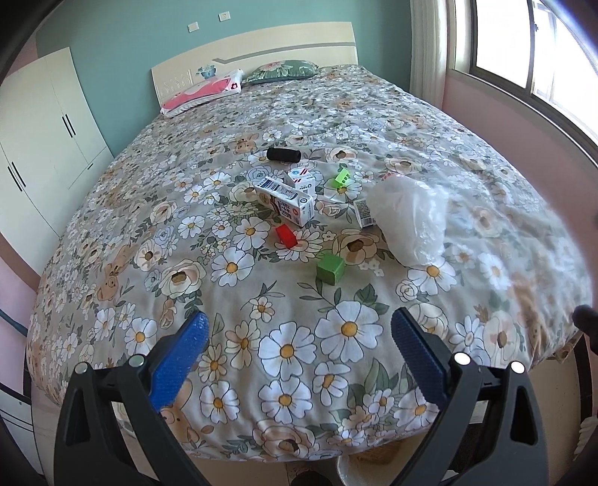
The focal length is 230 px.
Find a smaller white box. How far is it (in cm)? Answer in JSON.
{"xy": [300, 180], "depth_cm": 42.4}
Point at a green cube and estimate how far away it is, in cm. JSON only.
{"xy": [330, 268], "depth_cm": 30.8}
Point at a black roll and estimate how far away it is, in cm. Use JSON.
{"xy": [283, 154], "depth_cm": 53.1}
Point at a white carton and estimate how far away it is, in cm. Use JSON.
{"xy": [285, 202], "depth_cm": 39.6}
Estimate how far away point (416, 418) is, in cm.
20.7
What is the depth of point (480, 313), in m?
0.244
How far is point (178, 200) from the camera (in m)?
0.514
